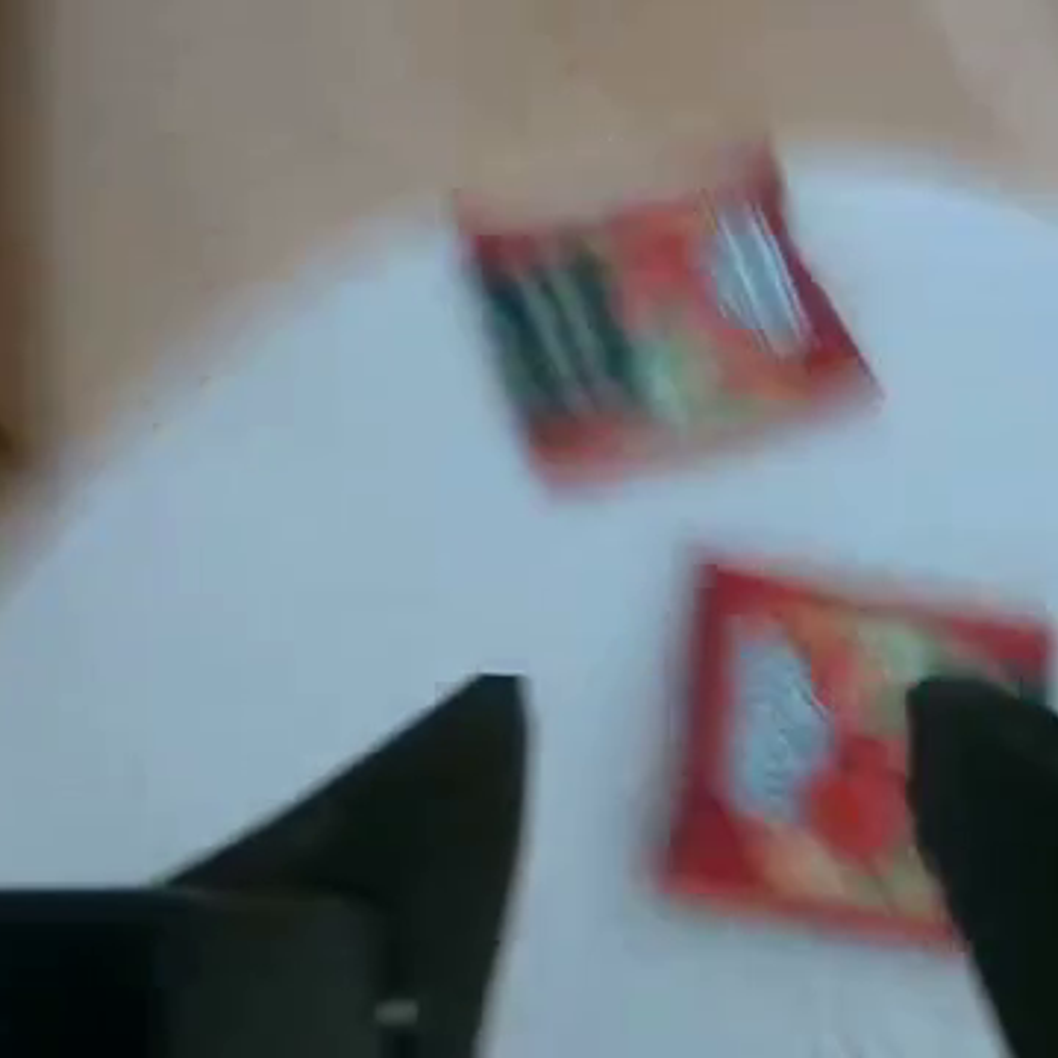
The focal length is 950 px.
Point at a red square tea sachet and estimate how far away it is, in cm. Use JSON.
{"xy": [789, 841], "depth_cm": 17.0}
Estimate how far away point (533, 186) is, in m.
0.220
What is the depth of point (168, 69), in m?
0.218
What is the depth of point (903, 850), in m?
0.172
